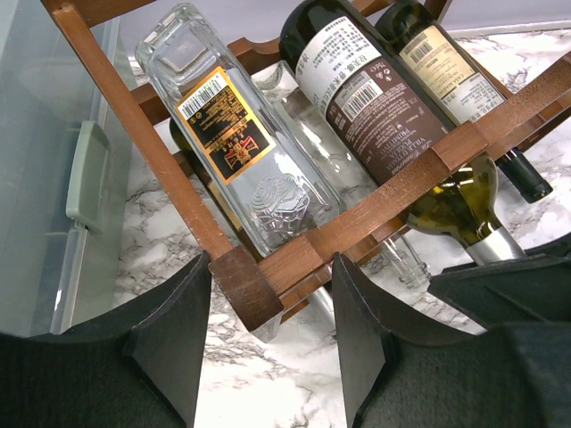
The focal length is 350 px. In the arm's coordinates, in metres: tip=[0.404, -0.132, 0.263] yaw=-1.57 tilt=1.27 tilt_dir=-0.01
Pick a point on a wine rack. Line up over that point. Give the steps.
Wine rack: at (268, 290)
Where the gripper would land: (272, 262)
Gap right in the picture ≈ -0.001 m
Gap up in the picture ≈ -0.015 m
Picture right, in the arm's axes = (cos(yaw), sin(yaw)) = (cos(-1.57), sin(-1.57)) = (0.001, -1.000)
Picture up, in the arm's axes = (-sin(yaw), cos(yaw)) = (1.000, 0.001)
Move = gap right * picture right + gap up * picture up = -0.001 * (0.001, -1.000) + (-0.015) * (1.000, 0.001) = (-0.015, 0.001) m
Target = tip + move = (0.404, -0.132) + (-0.015, 0.001) = (0.389, -0.131) m
Distance to move = sqrt((-0.015)^2 + 0.001^2) = 0.015 m
Lined up before moving (within 0.02 m)? 0.015 < 0.02, so yes
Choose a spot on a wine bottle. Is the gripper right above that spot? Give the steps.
Wine bottle: at (272, 186)
Where the gripper would land: (272, 262)
Gap right in the picture ≈ -0.001 m
Gap up in the picture ≈ 0.068 m
Picture right, in the arm's axes = (cos(yaw), sin(yaw)) = (cos(-1.57), sin(-1.57)) = (0.001, -1.000)
Picture up, in the arm's axes = (-sin(yaw), cos(yaw)) = (1.000, 0.001)
Move = gap right * picture right + gap up * picture up = -0.001 * (0.001, -1.000) + 0.068 * (1.000, 0.001) = (0.068, 0.001) m
Target = tip + move = (0.404, -0.132) + (0.068, 0.001) = (0.472, -0.131) m
Distance to move = sqrt(0.068^2 + 0.001^2) = 0.068 m
Lined up (within 0.02 m)? 0.068 >= 0.02, so no
